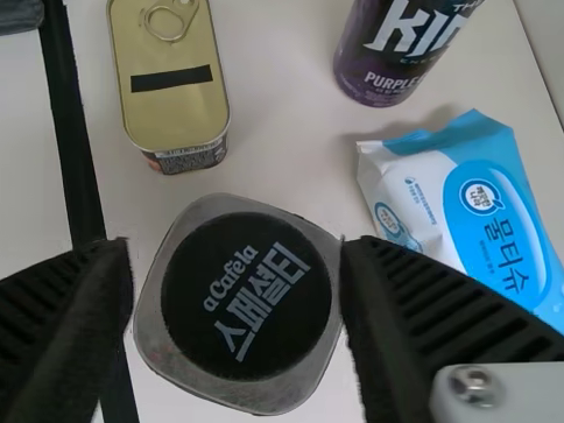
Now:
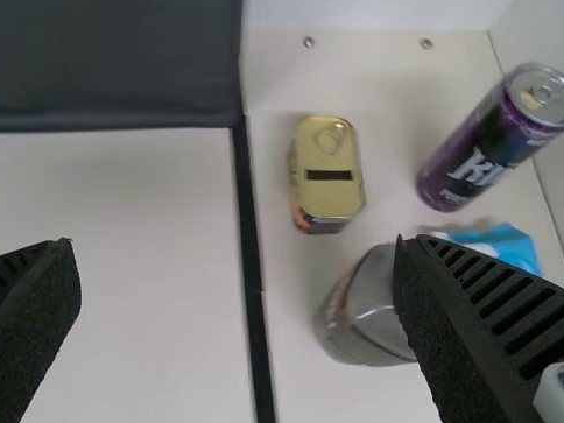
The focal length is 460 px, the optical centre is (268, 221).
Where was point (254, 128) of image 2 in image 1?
[77, 24]
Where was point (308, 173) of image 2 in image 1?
[134, 81]
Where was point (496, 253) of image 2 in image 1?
[455, 165]
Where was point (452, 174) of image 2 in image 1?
[372, 44]
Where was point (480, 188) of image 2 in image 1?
[422, 59]
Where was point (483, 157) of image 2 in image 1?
[409, 4]
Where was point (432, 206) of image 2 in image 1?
[361, 101]
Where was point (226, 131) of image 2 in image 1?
[36, 34]
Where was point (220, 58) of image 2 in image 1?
out of view
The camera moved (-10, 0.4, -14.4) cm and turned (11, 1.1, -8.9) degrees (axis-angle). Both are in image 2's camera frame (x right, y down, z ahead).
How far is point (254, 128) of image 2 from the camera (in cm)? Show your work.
In image 1: (77, 24)
Lens distortion: small
Without the rotation = (77, 24) rotated by (-11, -1.1, 8.9) degrees = (104, 95)
Disparity in x = 104 - 254 = -150 px
Pixels from centre = 104 - 268 = -164 px
Depth = (focal length * move right - pixels from centre * move ahead) / disparity = (460 * (-10) - (-164) * (-14.4)) / (-150) = (-4600 - 2361.6) / (-150) = -6961.6 / (-150) = 46.4 cm
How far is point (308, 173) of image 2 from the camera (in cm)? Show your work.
In image 1: (134, 81)
Lens distortion: small
Without the rotation = (134, 81) rotated by (-11, -1.1, 8.9) degrees = (146, 154)
Disparity in x = 146 - 308 = -162 px
Pixels from centre = 146 - 268 = -122 px
Depth = (focal length * move right - pixels from centre * move ahead) / disparity = (460 * (-10) - (-122) * (-14.4)) / (-162) = (-4600 - 1756.8) / (-162) = -6356.8 / (-162) = 39.2 cm
